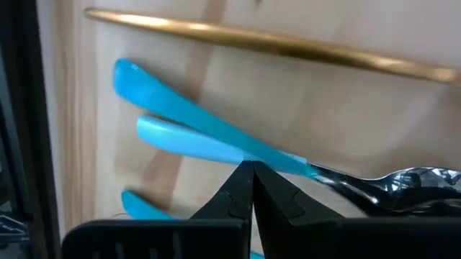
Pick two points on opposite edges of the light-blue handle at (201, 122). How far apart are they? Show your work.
True span ~ 9.5 cm
Opposite edges: (114, 72), (285, 171)
Span in pixels = sqrt((285 - 114)**2 + (171 - 72)**2) = 198 px
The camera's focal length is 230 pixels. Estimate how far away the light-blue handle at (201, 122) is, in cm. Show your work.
Distance from the camera = focal length * true span / span in pixels = 230 * 9.5 / 198 = 11.0 cm
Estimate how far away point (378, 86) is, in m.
0.09
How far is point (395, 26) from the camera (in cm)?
7.9
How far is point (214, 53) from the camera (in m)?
0.10
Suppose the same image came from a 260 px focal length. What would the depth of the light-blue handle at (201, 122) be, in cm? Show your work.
Distance from the camera = focal length * true span / span in pixels = 260 * 9.5 / 198 = 12.5 cm
